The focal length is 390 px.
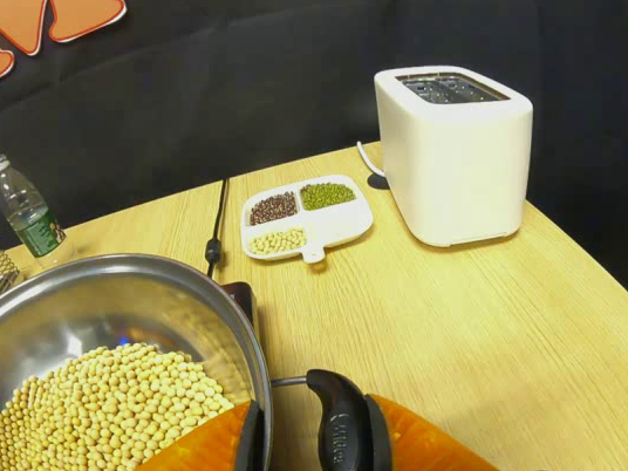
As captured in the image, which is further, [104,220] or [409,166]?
[104,220]

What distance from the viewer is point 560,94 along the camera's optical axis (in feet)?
2.102

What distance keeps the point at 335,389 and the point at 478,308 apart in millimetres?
215

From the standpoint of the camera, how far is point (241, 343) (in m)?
0.178

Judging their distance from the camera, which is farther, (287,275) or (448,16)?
(448,16)

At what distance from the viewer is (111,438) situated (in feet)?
0.592

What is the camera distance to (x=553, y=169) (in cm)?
75.4

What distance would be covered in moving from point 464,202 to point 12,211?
1.883 feet

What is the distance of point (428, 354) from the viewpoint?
0.926ft

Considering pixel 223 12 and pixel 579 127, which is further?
pixel 579 127

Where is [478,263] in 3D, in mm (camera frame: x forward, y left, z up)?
(353, -167, -31)

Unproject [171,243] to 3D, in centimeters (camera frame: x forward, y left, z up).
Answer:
(51.6, 20.6, -1.2)

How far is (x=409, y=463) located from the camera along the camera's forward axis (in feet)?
0.298

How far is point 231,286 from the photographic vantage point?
0.336 meters

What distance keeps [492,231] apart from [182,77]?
1.903 feet

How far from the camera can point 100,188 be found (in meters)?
0.682

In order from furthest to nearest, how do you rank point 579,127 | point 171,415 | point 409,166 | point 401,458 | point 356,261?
point 579,127
point 356,261
point 409,166
point 171,415
point 401,458

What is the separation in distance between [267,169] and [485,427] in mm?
561

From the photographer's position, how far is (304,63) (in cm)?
62.2

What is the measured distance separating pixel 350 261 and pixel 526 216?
219 millimetres

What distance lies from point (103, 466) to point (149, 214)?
521mm

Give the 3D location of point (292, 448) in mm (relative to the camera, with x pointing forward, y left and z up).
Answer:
(230, 15, -174)

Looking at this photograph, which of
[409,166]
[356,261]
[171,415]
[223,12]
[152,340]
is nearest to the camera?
[171,415]
